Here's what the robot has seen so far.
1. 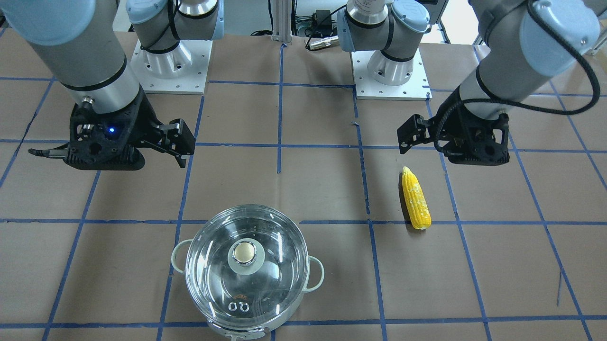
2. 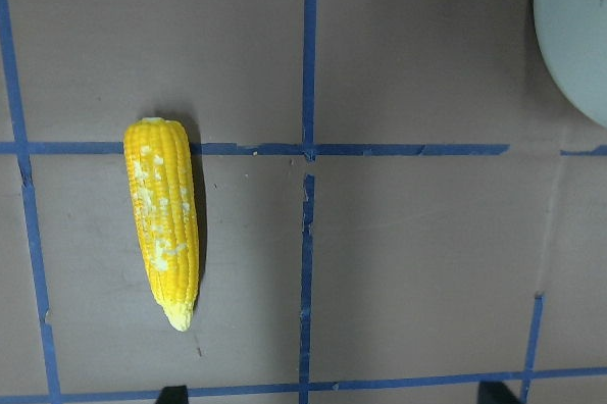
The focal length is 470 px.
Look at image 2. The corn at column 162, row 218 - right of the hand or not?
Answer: Nope
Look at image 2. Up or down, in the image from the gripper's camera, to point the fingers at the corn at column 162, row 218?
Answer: Up
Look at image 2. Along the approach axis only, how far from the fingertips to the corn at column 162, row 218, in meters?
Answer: Approx. 0.217 m
